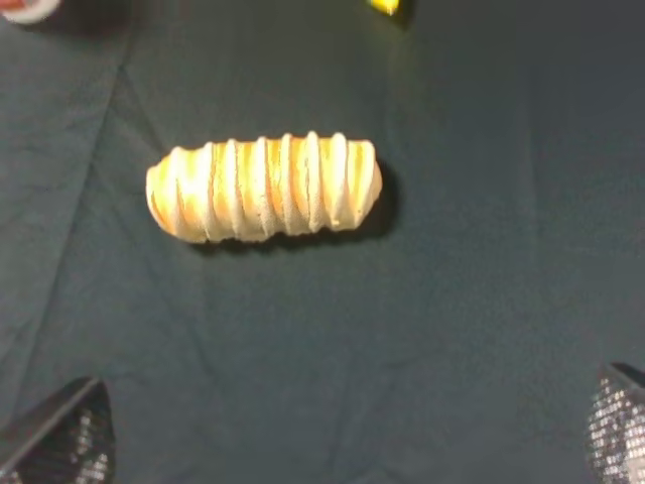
Depth to point (544, 227), please. Use a full sentence.
Answer:
Point (544, 227) has a depth from the camera of 15.2 inches.
For this photo, is point (619, 339) or point (27, 106) closer to the camera? Use a full sentence.
Answer:
Between point (619, 339) and point (27, 106), the one that comes first in depth is point (619, 339).
Please tell me the depth of point (344, 438) as seen from the camera. Use a full sentence.
Answer:
From where the picture was taken, point (344, 438) is about 13.7 inches away.
So how far away from us is point (552, 262) in this picture? Use a full sentence.
Answer:
The depth at point (552, 262) is 14.8 inches.
Depth of point (368, 298) from the viewer? Use a full sentence.
Answer:
The picture puts point (368, 298) at a depth of 14.7 inches.
Estimate depth: point (467, 294). Use a full sentence.
Answer:
Relative to the camera, point (467, 294) sits at a depth of 14.7 inches.
distance from point (344, 438) to point (544, 227)? Use a full sentence.
Answer:
The vector from point (344, 438) to point (544, 227) has a length of 7.1 inches.
